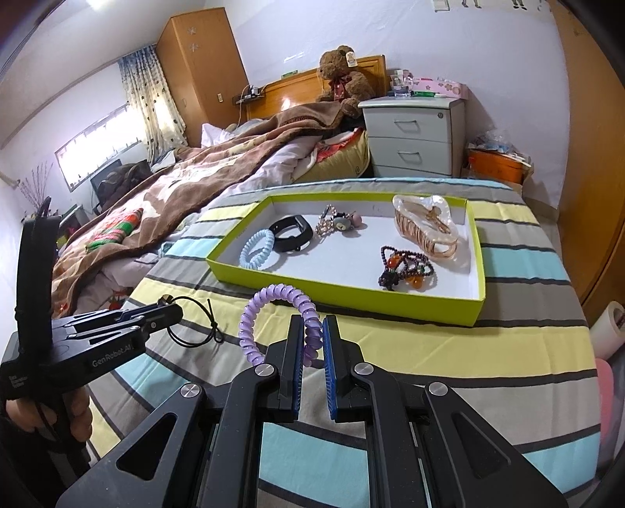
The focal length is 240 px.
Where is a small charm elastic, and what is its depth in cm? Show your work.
Position in the image: (331, 221)
Edge pixels: (318, 222), (356, 212)
Size in the image = √((356 − 318)² + (222 − 212)²) = 39 px
Actual size ≈ 4.8 cm
Distance = focal length × actual size / size in the image = 240 × 4.8 / 39 = 29.5 cm
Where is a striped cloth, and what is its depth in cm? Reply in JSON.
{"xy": [118, 228], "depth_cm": 68.8}
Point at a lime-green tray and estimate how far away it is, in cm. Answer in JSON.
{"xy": [454, 299], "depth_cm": 14.5}
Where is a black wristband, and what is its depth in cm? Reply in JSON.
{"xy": [287, 244], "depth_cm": 27.3}
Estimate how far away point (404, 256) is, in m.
0.218
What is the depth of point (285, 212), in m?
0.359
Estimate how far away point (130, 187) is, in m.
1.775
